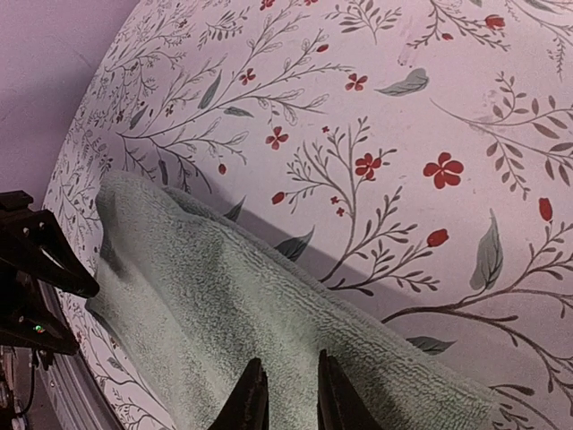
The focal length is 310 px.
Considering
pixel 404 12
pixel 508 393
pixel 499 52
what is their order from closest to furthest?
pixel 508 393 → pixel 499 52 → pixel 404 12

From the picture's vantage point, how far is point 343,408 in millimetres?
62

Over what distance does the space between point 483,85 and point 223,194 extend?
0.155 m

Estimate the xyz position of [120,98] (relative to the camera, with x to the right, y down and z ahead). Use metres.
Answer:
(-0.205, -0.140, 0.317)

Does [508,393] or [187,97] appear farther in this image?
[187,97]

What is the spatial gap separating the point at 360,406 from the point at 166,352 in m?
0.131

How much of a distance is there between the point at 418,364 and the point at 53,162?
0.660m

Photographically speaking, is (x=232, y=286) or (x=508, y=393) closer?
(x=508, y=393)

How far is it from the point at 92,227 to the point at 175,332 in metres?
0.200

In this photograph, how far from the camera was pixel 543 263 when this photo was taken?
8.9 cm

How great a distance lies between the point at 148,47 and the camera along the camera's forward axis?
0.314m

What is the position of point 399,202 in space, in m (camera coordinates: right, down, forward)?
(0.049, -0.004, 0.127)

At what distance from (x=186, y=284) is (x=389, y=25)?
181 millimetres

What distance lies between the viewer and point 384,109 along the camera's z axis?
5.49 inches

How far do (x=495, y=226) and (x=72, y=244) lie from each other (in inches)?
15.79

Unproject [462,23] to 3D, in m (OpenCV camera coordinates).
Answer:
(0.094, -0.102, 0.124)

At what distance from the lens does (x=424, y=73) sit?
0.430ft

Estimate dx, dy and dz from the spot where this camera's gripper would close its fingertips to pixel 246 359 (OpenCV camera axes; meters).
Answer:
(-0.020, 0.013, 0.032)

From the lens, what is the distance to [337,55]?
161 mm

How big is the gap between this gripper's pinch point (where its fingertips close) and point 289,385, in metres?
0.030

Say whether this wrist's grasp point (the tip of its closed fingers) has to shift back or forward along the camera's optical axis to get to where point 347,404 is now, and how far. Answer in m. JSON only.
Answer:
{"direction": "back", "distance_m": 0.030}

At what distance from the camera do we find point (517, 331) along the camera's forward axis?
89 mm

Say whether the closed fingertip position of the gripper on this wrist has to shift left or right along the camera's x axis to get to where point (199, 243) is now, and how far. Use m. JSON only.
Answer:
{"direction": "left", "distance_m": 0.045}

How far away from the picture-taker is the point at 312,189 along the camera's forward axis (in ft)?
0.496

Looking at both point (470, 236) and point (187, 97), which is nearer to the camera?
point (470, 236)

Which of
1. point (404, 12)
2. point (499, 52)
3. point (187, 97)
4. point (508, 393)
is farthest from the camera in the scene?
point (187, 97)

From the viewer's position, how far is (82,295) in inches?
6.50
